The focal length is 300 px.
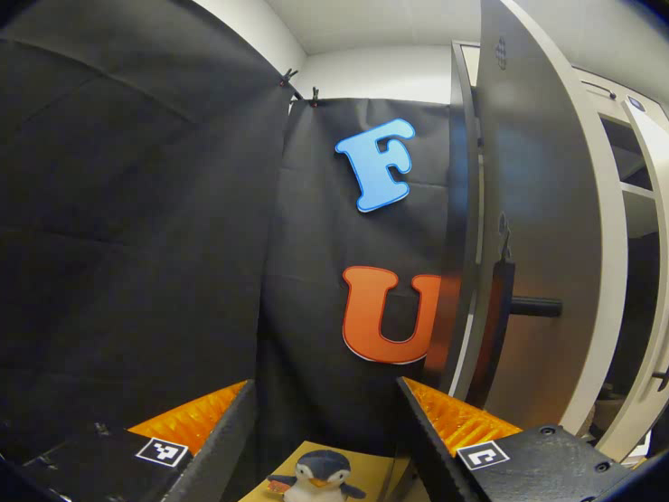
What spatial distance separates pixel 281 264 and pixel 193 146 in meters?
0.446

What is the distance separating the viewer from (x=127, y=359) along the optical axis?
0.463m

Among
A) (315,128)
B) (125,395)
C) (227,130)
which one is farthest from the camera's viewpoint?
(315,128)

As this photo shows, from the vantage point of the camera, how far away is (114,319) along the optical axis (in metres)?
0.448

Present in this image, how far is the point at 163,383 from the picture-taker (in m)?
0.530

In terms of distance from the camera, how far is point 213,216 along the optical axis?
0.688 meters

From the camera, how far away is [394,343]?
701 millimetres

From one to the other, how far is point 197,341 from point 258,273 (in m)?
0.287

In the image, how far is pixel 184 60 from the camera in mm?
498

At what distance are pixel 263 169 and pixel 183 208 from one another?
12.38 inches

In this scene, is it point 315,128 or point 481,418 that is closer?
point 481,418

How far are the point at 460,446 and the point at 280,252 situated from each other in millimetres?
792

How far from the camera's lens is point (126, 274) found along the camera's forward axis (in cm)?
48.0

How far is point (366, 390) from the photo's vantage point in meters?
0.698

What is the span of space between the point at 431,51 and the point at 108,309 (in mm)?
1941

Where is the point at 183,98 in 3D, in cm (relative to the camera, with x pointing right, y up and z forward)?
(-36.7, 42.4, 54.3)

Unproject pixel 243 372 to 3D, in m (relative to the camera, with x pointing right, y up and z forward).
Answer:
(-0.268, -0.403, 0.753)

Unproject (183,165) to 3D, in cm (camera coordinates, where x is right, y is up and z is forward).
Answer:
(-35.6, 22.9, 59.3)

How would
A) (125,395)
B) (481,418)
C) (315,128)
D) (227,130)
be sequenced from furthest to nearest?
(315,128)
(227,130)
(125,395)
(481,418)

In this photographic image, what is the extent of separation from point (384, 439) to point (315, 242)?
0.680 m

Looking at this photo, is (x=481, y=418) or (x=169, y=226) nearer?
(x=481, y=418)

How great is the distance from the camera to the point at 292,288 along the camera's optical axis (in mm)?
804

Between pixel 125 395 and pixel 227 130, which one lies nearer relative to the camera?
pixel 125 395
